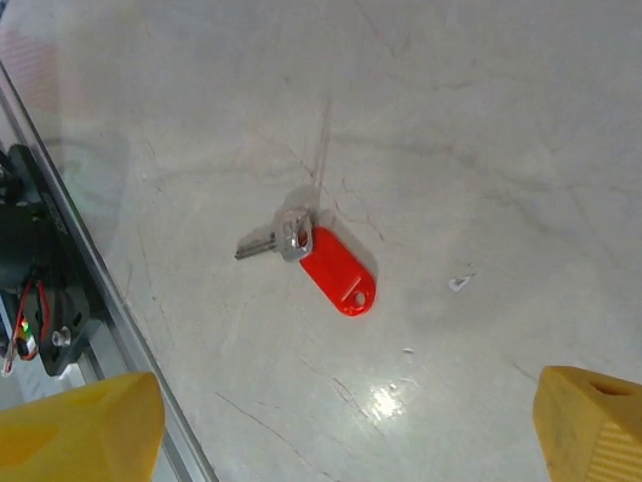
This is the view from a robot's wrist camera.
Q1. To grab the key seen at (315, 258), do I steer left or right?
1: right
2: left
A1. 2

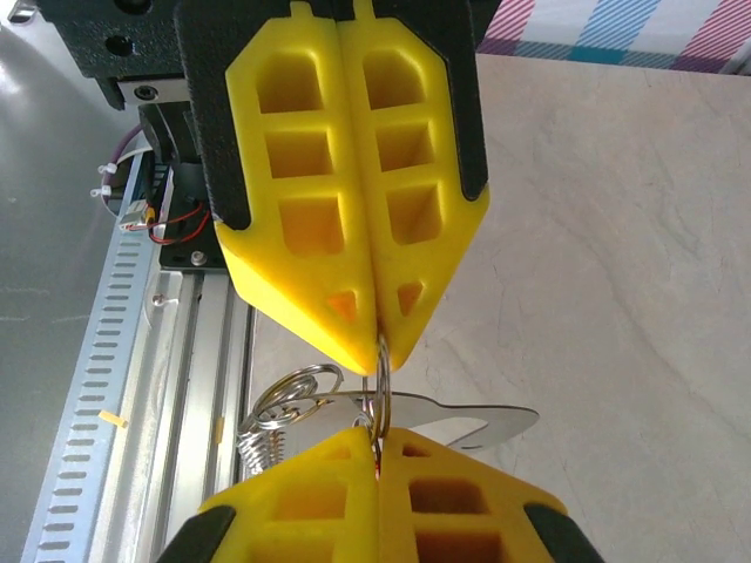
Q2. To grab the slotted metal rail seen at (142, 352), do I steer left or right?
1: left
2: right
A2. 1

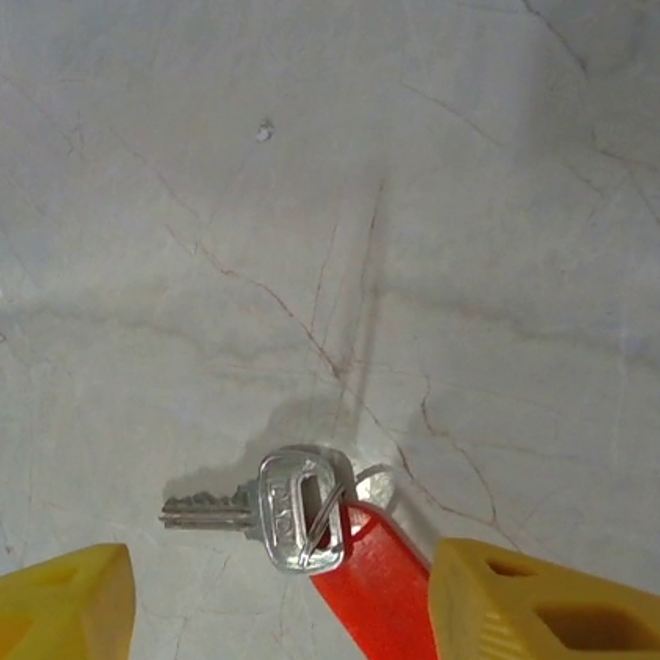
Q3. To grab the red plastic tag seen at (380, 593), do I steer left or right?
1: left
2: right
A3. 2

